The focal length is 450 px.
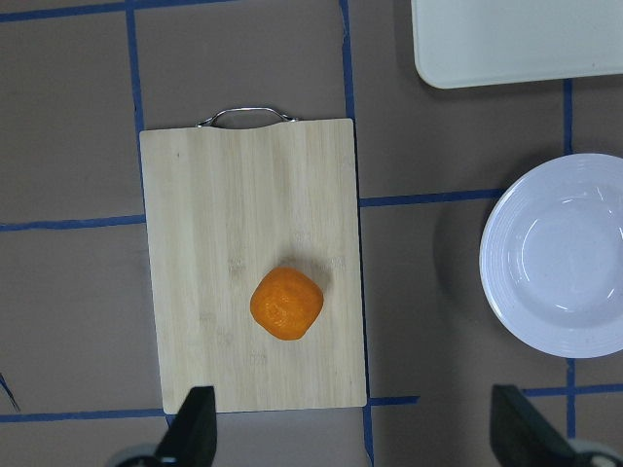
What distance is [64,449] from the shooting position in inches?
22.01

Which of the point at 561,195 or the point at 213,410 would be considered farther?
the point at 561,195

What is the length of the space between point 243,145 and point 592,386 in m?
0.50

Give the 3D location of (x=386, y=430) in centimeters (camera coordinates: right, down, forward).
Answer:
(8.6, 23.8, 54.2)

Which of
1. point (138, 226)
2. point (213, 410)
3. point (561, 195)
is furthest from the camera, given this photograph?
point (138, 226)

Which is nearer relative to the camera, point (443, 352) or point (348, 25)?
point (348, 25)

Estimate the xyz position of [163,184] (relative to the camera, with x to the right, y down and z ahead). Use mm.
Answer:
(-175, -56, 516)

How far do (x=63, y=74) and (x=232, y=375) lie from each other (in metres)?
0.40

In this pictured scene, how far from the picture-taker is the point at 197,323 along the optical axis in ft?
1.74

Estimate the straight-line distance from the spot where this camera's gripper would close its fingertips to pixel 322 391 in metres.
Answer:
0.39

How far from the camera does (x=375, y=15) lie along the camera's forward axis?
0.49m

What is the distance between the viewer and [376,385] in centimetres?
53.7

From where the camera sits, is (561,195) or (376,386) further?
(376,386)

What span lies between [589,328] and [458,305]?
5.69 inches

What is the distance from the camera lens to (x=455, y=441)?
0.54m

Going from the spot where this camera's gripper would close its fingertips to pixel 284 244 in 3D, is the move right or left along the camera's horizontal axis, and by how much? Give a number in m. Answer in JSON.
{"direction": "left", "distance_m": 0.048}

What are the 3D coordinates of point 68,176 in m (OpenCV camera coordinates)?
(-0.288, -0.066, 0.524)

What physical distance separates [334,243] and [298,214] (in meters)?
0.05

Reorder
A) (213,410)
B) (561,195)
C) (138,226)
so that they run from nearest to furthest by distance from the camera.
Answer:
(213,410) → (561,195) → (138,226)

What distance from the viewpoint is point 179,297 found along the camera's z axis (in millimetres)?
528

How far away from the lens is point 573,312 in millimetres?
511

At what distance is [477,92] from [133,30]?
391 mm

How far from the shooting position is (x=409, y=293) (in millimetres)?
525

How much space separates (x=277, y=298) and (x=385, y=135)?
217mm

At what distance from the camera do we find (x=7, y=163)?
525 millimetres

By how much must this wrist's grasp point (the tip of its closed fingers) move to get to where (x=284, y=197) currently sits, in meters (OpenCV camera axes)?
(-0.047, -0.099, 0.352)

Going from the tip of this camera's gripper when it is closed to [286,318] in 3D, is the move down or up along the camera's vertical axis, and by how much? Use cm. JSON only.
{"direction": "down", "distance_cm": 2.9}
